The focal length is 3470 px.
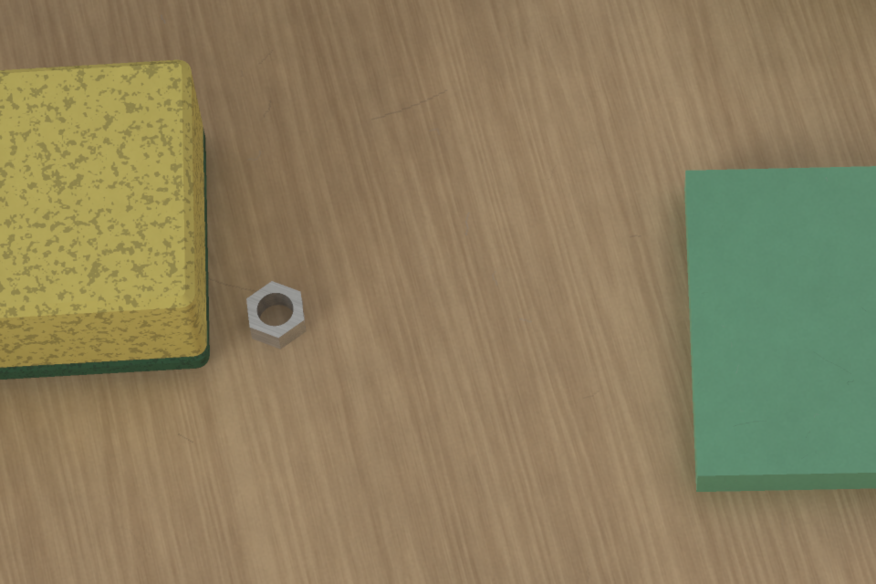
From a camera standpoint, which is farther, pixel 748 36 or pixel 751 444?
pixel 748 36

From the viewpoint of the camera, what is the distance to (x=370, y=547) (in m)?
0.792

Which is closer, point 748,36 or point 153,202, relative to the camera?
point 153,202

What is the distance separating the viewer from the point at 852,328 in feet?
2.625

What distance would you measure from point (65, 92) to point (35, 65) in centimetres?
4.8

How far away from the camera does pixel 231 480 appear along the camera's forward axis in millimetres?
801

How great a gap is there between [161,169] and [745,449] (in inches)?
5.82

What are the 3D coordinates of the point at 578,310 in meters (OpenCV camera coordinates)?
(0.033, 0.004, 0.816)

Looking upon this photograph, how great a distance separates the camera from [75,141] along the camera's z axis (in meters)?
0.798

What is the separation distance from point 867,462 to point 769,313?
0.043 m

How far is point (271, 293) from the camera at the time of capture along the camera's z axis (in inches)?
32.01

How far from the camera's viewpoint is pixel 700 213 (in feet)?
2.672

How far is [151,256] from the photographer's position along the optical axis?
78.5 centimetres

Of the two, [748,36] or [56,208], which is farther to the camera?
[748,36]

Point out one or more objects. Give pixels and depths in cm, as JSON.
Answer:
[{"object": "nut", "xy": [270, 299], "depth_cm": 81.6}]

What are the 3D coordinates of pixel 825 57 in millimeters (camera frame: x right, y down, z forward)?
(94, -57, 842)

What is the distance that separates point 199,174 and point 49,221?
1.64 inches

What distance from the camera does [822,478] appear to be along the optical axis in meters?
0.788
